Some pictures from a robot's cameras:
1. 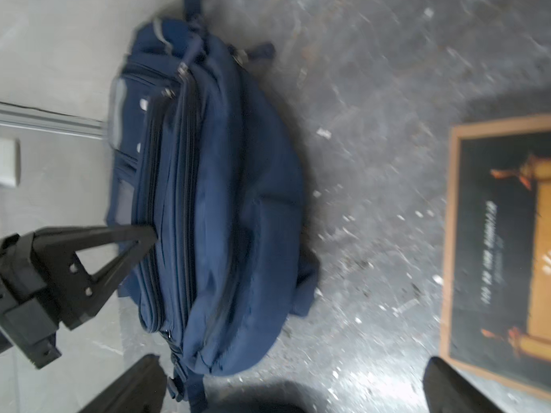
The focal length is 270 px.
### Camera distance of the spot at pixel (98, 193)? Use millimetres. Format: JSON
{"value_mm": 742}

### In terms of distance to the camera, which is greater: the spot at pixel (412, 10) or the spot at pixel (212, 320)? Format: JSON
{"value": "spot at pixel (212, 320)"}

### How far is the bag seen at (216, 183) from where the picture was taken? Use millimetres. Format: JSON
{"value_mm": 231}

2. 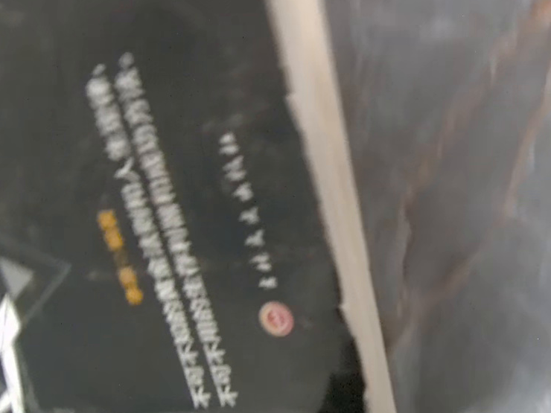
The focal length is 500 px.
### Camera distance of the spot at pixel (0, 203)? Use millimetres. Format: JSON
{"value_mm": 103}

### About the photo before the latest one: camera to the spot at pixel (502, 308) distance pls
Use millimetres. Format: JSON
{"value_mm": 151}

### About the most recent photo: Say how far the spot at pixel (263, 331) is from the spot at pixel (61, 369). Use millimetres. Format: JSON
{"value_mm": 43}

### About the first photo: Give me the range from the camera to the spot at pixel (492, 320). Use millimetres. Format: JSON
{"value_mm": 154}

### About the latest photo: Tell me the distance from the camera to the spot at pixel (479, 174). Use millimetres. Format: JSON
{"value_mm": 88}

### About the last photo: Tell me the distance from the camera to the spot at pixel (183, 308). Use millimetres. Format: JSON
{"value_mm": 94}

